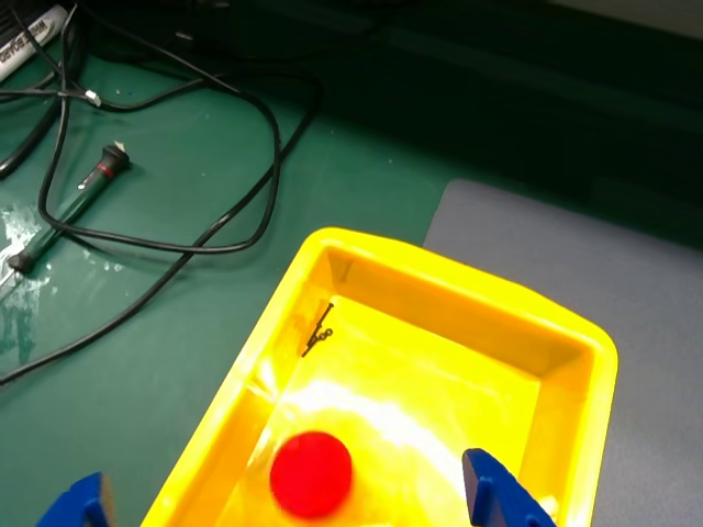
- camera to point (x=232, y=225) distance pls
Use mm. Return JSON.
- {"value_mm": 216}
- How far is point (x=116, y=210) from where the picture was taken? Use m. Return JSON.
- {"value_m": 0.221}
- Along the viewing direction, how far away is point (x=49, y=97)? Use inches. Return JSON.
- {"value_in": 9.8}
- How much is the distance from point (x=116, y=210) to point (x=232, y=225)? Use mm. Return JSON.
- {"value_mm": 69}
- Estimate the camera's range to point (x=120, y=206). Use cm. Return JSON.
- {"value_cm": 22.2}
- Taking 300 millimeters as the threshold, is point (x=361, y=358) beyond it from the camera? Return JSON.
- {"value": false}
